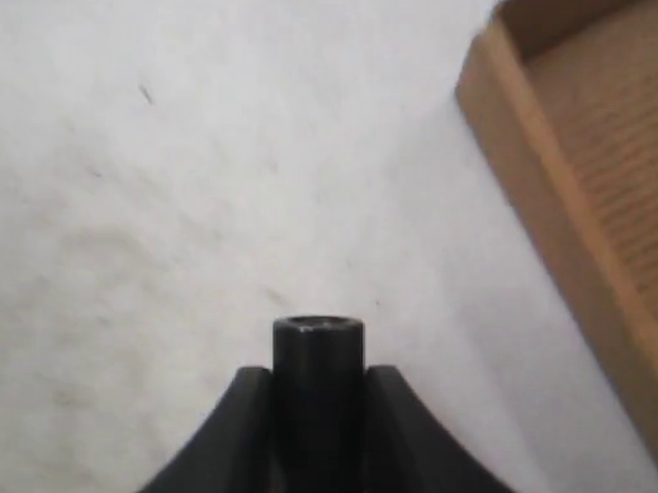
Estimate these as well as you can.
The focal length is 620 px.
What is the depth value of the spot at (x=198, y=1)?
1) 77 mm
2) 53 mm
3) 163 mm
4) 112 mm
3
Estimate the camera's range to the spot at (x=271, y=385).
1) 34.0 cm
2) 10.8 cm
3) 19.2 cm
2
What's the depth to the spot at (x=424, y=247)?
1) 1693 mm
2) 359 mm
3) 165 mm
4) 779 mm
3
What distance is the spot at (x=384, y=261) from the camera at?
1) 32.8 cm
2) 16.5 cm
2
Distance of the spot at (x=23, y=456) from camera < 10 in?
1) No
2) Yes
2
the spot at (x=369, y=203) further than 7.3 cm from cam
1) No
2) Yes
2
